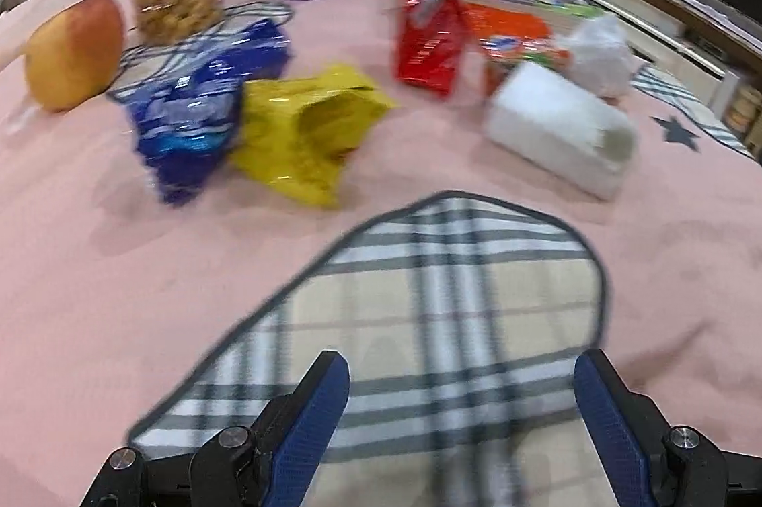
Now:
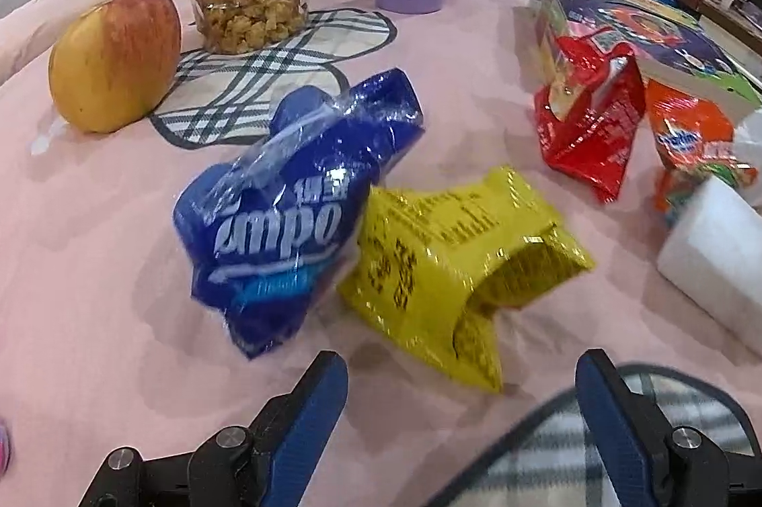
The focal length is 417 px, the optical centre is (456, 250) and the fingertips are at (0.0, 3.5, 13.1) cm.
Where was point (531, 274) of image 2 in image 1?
[349, 118]
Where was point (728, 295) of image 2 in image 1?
[541, 138]
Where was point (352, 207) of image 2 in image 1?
[239, 96]
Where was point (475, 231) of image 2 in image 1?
[306, 90]
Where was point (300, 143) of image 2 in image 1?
[203, 62]
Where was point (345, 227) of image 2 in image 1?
[235, 111]
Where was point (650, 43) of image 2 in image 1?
out of view
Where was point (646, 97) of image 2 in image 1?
[465, 16]
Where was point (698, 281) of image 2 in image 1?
[514, 133]
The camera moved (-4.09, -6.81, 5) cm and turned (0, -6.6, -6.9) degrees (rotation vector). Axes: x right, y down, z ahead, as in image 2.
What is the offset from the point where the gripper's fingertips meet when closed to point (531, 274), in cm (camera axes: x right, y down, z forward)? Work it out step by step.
In image 1: (349, 118)
Lens distortion: too large to triangulate
Estimated depth ≈ 12.3 cm
Right of the camera = (x - centre x) * depth / focal length = (531 - 456) * 12.3 / 417 = 2.2 cm
Down from the camera = (y - centre y) * depth / focal length = (274 - 250) * 12.3 / 417 = 0.7 cm
Offset = (right, down, depth) - fingertips = (2.2, 0.7, 12.3) - (0.0, 3.5, 13.1) = (2.2, -2.8, -0.8) cm
Would closing now pinch that exact spot? no
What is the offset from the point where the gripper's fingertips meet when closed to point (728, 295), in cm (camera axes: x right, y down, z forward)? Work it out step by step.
In image 1: (541, 138)
Lens distortion: too large to triangulate
Estimated depth ≈ 14.8 cm
Right of the camera ≈ 11.5 cm
Down from the camera ≈ 1.9 cm
Offset = (right, down, depth) - fingertips = (11.5, 1.9, 14.8) - (0.0, 3.5, 13.1) = (11.5, -1.6, 1.7) cm
Would closing now pinch that exact spot? no
